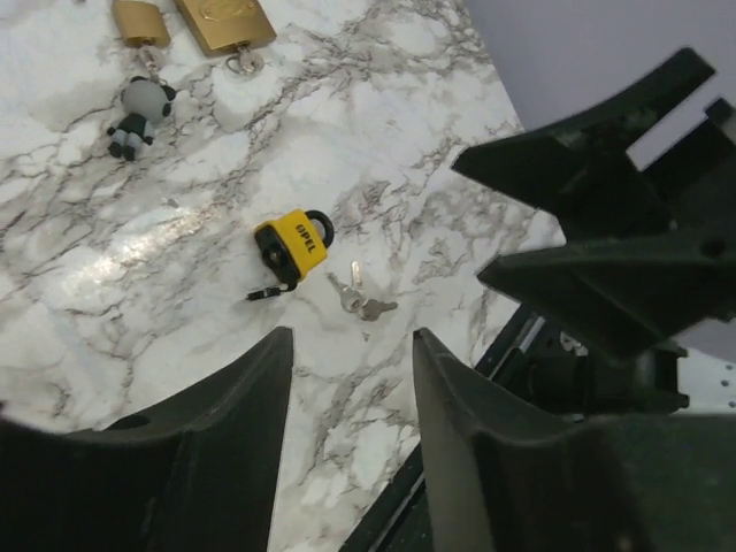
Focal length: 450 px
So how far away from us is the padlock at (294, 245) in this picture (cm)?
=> 32.4
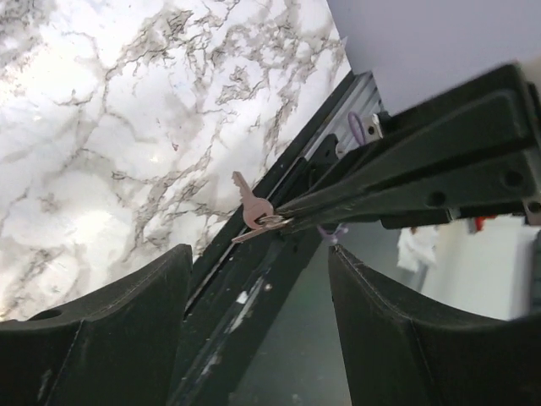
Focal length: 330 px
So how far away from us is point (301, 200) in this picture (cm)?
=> 18.0
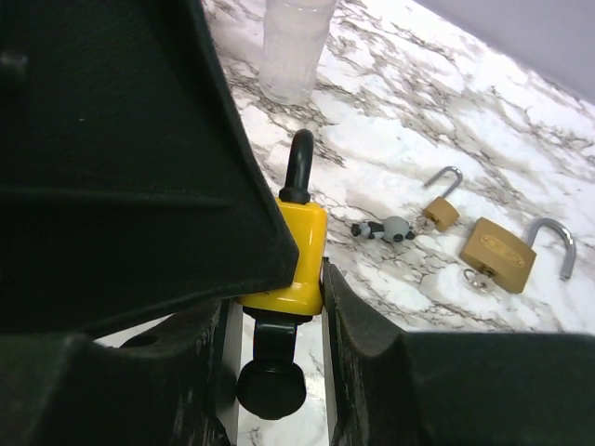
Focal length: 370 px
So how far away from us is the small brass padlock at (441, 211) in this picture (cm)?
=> 37.0
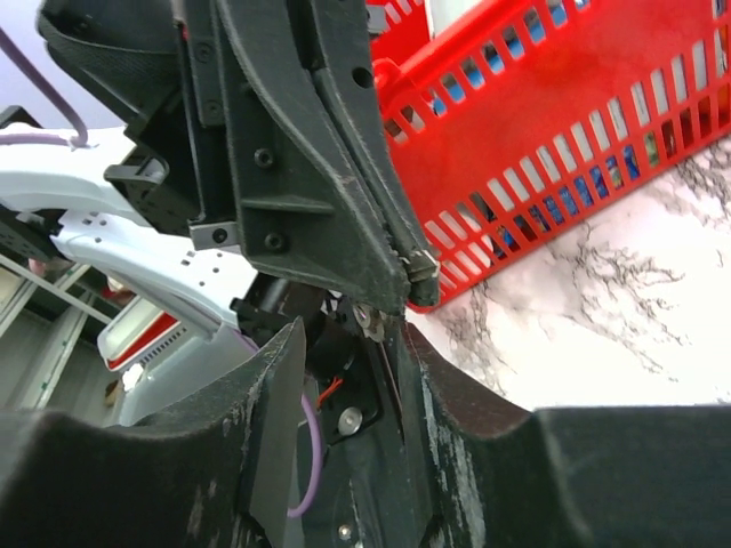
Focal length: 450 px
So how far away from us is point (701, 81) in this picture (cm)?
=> 33.3
